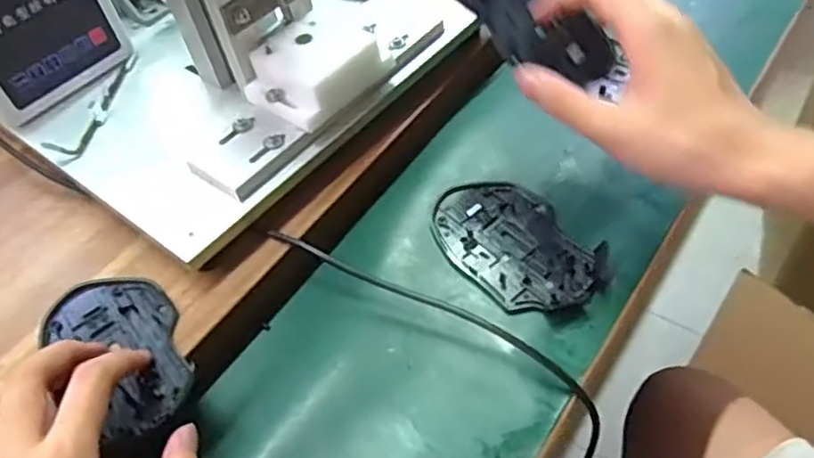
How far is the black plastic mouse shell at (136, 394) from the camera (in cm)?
37.3
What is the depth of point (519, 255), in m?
0.415
